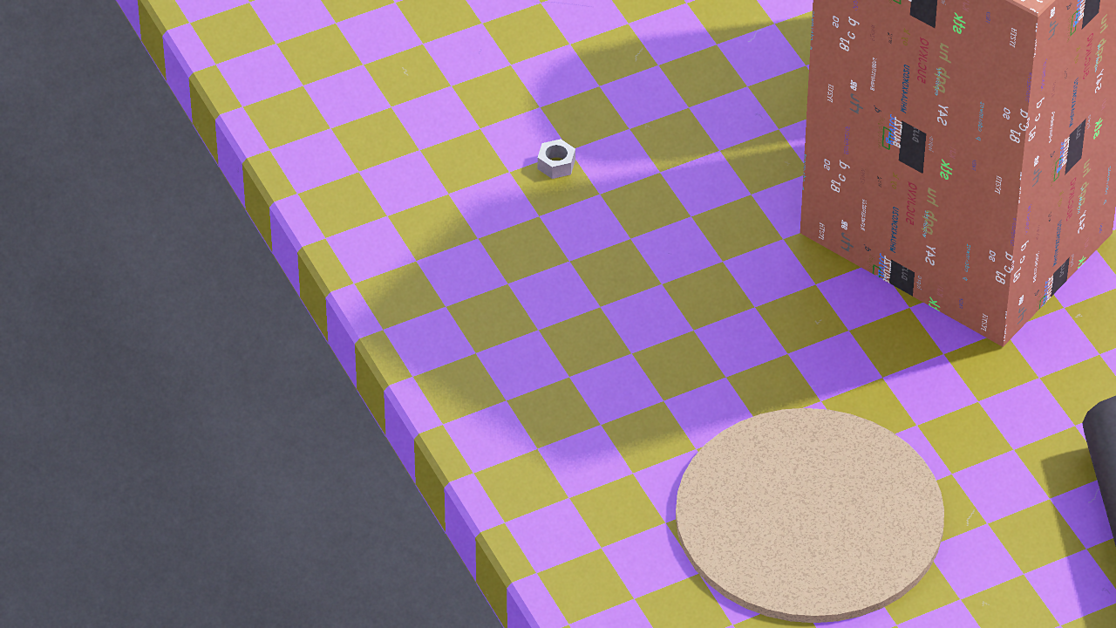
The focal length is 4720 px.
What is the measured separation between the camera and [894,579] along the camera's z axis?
164.1cm

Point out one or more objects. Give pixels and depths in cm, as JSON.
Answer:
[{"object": "nut", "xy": [554, 152], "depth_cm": 177.9}]

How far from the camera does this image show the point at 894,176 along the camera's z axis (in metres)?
1.696

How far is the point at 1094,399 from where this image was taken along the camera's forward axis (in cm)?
170.1

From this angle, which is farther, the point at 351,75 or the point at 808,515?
the point at 351,75

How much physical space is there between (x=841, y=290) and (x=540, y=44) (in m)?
0.169

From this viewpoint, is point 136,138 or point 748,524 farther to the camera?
point 136,138

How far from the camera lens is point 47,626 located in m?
2.535

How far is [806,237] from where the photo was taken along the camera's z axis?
69.05 inches

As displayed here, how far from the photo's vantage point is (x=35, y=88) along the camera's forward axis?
2805 mm

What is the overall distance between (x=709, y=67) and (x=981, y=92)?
0.655ft

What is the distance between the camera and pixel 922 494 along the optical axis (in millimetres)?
1666

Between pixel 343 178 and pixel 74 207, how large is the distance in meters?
0.987

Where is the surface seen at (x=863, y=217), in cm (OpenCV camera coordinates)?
(11.2, -3.5, 172.3)

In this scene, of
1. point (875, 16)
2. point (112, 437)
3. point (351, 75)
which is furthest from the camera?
point (112, 437)

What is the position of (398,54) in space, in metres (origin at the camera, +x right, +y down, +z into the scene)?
(-0.062, -0.100, 1.818)

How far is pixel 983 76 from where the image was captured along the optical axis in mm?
1629

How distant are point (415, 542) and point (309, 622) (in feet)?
0.257
